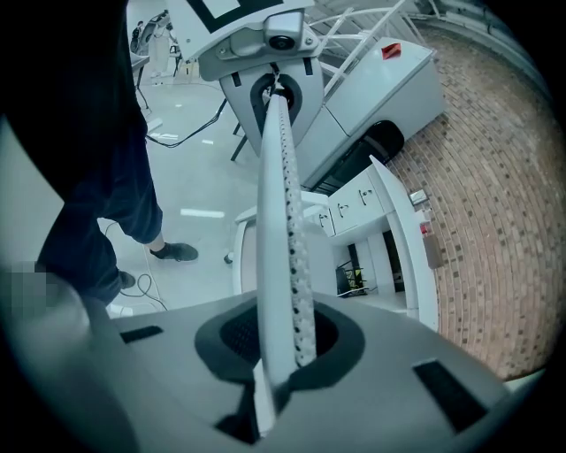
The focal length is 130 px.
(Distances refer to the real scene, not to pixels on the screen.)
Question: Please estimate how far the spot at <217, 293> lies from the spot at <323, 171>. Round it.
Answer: ~121 cm

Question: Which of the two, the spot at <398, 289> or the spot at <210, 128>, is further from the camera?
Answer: the spot at <210, 128>

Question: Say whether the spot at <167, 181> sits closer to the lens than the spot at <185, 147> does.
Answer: yes

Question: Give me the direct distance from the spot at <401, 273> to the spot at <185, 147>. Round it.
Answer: ~208 cm

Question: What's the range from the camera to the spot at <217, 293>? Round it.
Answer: ~67 cm

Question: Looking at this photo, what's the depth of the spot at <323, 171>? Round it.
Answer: ~109 cm

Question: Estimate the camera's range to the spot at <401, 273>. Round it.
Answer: ~83 cm

